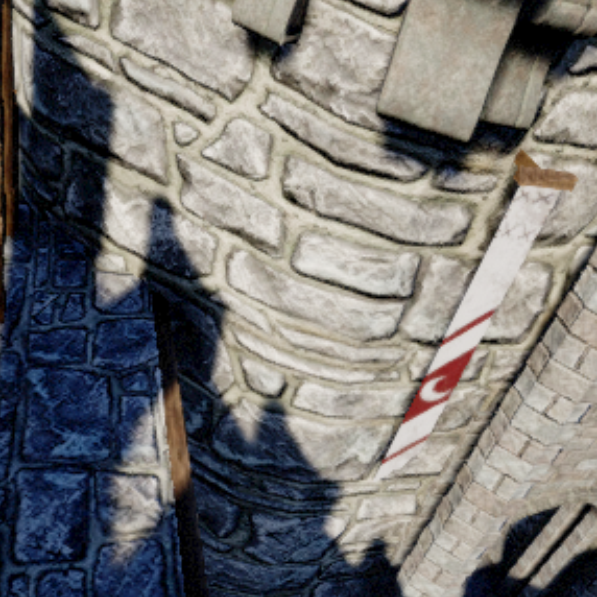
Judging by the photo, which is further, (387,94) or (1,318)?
(1,318)

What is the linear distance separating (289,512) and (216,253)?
8.30ft

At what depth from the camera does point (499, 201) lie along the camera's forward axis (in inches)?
161

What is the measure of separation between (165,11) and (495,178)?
219 centimetres

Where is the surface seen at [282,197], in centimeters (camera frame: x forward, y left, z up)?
(421, 7, 62)

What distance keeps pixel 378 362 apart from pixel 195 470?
84.8 inches

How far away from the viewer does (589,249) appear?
4.55 m

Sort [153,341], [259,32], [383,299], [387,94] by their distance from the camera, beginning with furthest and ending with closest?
[153,341]
[383,299]
[259,32]
[387,94]

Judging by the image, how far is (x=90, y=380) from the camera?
4351 mm

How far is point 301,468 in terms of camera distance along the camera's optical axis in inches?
217

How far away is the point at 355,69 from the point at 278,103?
549 millimetres

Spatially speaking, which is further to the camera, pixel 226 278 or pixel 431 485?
pixel 431 485

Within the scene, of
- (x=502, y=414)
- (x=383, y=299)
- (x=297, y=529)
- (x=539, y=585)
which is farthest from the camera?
(x=539, y=585)

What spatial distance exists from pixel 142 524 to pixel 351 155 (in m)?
2.33

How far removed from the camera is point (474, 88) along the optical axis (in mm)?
3086

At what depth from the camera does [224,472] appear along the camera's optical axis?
5781mm

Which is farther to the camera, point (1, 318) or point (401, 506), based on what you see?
point (401, 506)

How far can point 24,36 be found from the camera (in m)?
4.92

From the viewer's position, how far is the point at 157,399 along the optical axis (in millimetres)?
4348

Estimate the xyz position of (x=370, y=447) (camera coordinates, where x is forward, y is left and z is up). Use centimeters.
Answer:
(551, -63, -125)

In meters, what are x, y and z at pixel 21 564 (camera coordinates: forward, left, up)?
(3.37, 1.30, -1.29)

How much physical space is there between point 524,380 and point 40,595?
3492 mm

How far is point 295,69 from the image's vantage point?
3.78 m
